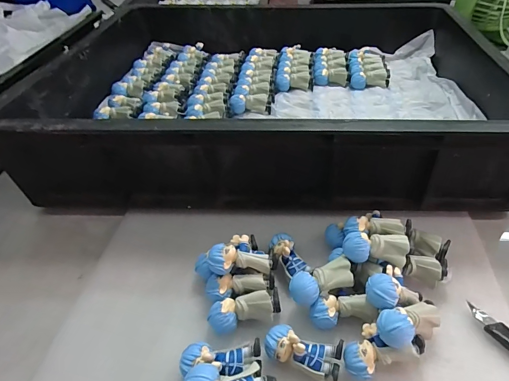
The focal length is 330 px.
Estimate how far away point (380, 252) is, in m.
0.285
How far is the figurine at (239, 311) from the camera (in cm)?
28.8
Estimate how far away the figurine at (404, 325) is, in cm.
26.0
